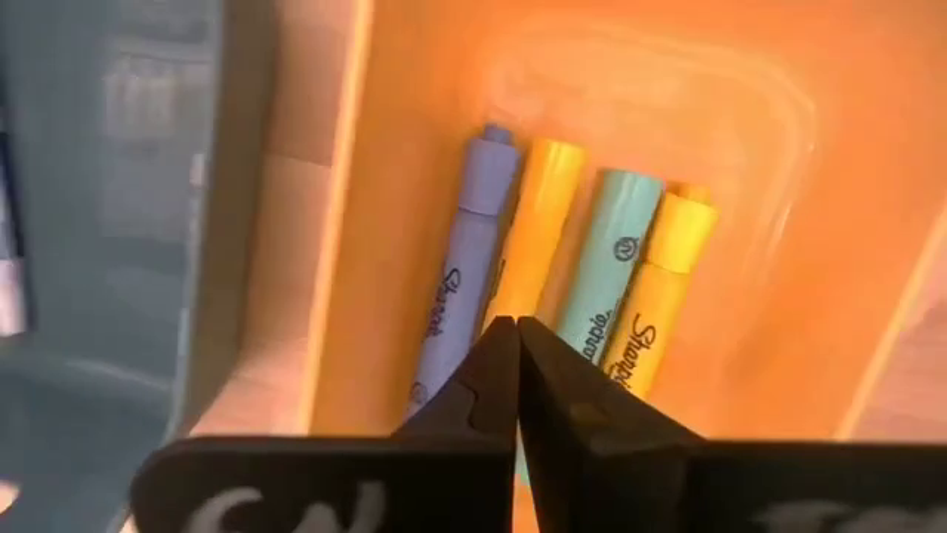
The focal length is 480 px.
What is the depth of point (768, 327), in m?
0.161
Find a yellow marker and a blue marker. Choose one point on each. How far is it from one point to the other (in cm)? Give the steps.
Yellow marker: at (685, 219), depth ≈ 15.2 cm
Blue marker: at (491, 169), depth ≈ 15.6 cm
Difference across the image ≈ 6.4 cm
Depth difference = 15.6 - 15.2 = 0.4 cm
Total distance = √(difference across the image² + depth difference²) = √(6.4² + 0.4²) = 6.4 cm
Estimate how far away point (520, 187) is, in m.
0.162
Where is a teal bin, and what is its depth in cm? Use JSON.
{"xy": [139, 74], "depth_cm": 17.1}
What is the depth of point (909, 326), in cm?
16.7
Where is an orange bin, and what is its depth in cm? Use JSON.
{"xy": [767, 101], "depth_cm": 15.2}
